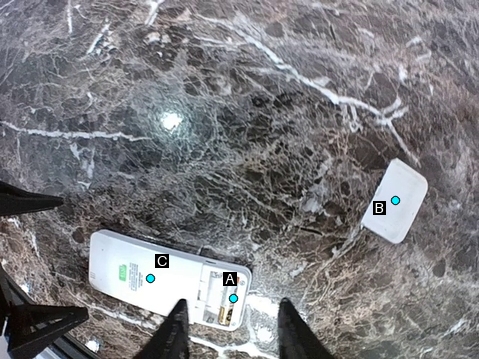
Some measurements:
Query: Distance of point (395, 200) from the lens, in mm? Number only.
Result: 165
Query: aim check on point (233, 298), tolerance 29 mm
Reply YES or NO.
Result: NO
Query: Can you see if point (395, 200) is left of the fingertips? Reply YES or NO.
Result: NO
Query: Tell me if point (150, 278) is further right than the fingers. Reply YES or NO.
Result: NO
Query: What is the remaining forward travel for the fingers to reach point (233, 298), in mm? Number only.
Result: 58
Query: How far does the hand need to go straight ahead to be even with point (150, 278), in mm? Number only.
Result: 69
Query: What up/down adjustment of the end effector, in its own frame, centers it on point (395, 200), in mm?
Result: 2 up
